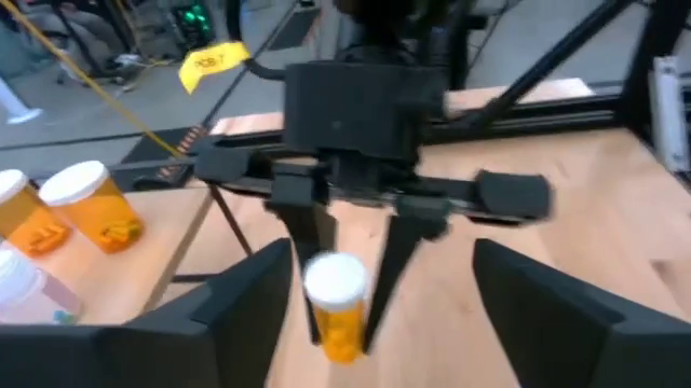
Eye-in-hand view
Which way would a fan aimed from the white bottle @ (39,302) at the small orange medicine bottle @ (335,276) push the air, right or left as seen by the camera?
[a] right
[b] left
Answer:
a
If the gripper moved left, as seen from its wrist camera, would that carry it toward the white bottle @ (39,302)?
[a] no
[b] yes
Answer:
b
Pushing the white cap @ (76,182) rightward: does that bring it nearer the image centre?
[a] yes
[b] no
Answer:
a
Reading the picture like a line of English text, which of the small orange medicine bottle @ (335,276) or the white cap @ (76,182) would you reach first?
[a] the white cap
[b] the small orange medicine bottle
Answer:
a
Which of the white cap @ (76,182) or the small orange medicine bottle @ (335,276) would a ball rolled straight from the camera at constant speed take longer to hit, if aimed at each in turn?
[a] the small orange medicine bottle
[b] the white cap
Answer:
b
